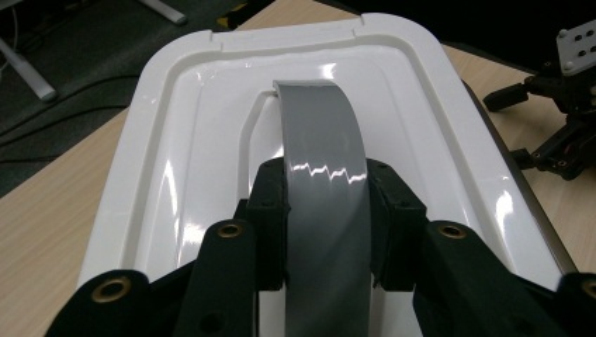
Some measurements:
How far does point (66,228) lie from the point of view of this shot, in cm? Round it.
I'd estimate 32 centimetres.
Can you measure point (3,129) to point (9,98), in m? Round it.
Estimated: 0.21 metres.
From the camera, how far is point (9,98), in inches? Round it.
It's 57 inches away.
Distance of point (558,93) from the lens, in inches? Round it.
12 inches or so.
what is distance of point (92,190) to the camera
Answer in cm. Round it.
Looks like 35 centimetres.
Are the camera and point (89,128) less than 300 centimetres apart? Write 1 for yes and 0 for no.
1
